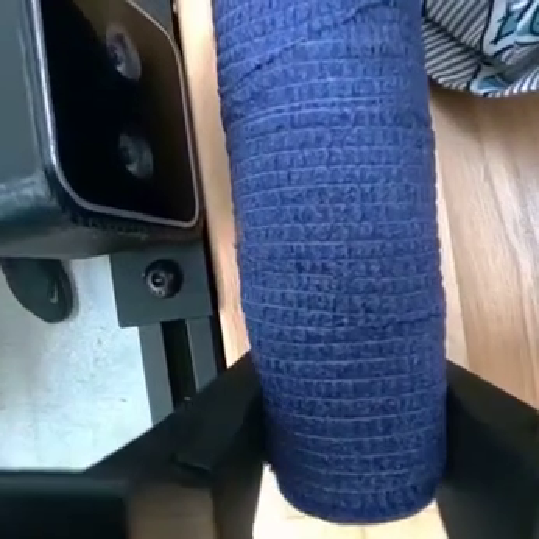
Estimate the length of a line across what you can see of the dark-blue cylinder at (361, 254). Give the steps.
Actual size: about 3.1 cm
Edges: (239, 268), (439, 246)
Size in the image = sqrt((439 - 239)^2 + (268 - 246)^2) = 201 px
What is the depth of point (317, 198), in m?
0.071
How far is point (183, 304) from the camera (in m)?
0.113
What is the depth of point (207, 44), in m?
0.112
